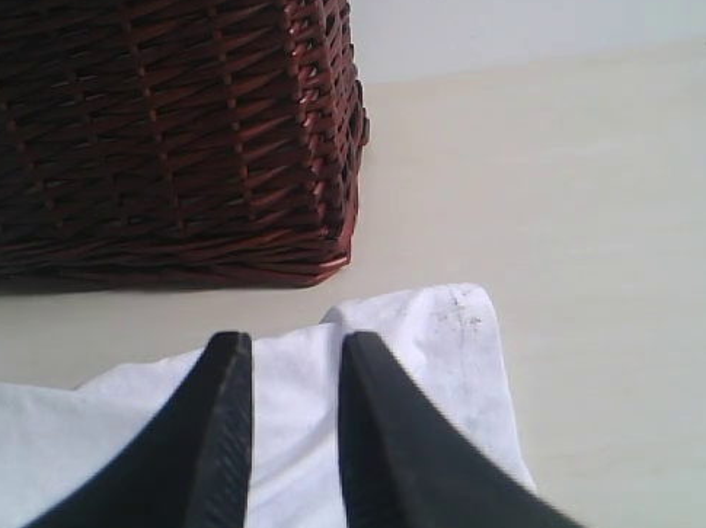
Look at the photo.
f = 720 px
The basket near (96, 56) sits twenty-nine centimetres from the gripper's fingertips.
